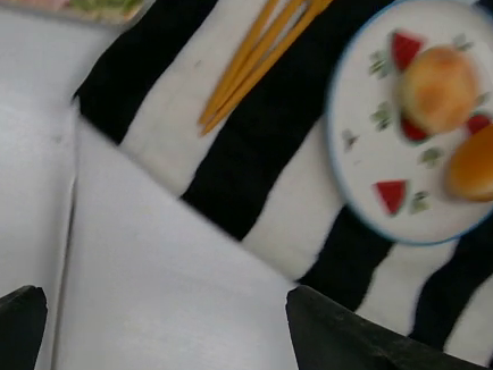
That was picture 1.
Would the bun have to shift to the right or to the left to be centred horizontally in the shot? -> left
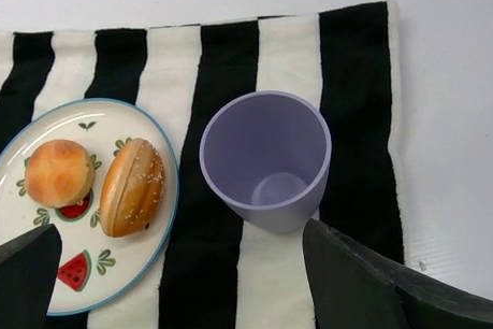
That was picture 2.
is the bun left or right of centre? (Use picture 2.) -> left
